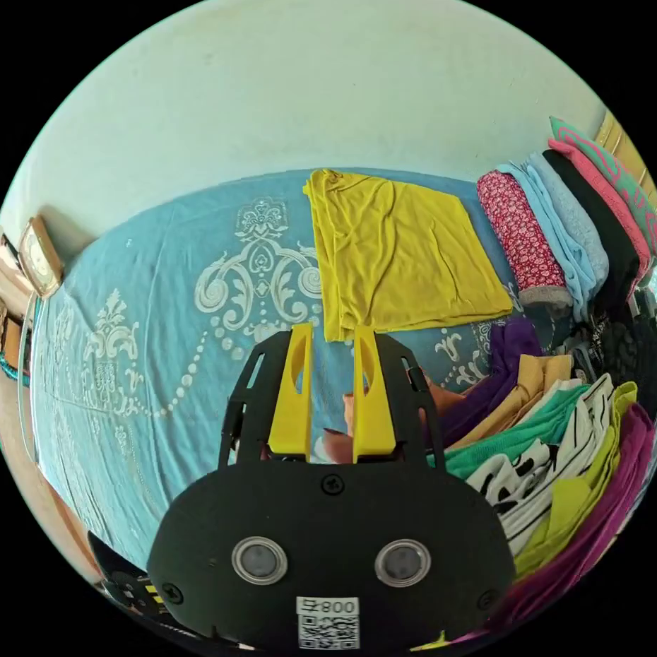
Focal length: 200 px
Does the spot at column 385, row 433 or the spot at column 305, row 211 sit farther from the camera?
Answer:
the spot at column 305, row 211
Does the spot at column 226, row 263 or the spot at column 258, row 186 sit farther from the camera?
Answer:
the spot at column 258, row 186
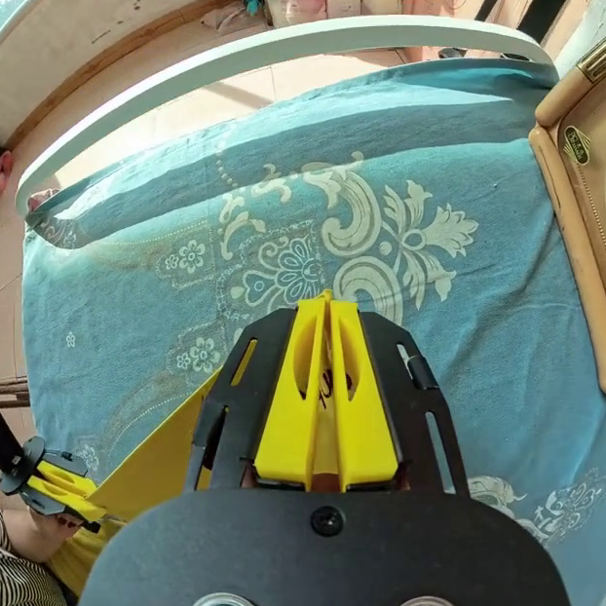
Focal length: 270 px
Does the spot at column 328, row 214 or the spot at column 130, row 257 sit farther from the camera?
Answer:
the spot at column 130, row 257
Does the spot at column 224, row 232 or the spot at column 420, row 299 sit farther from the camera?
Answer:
the spot at column 224, row 232
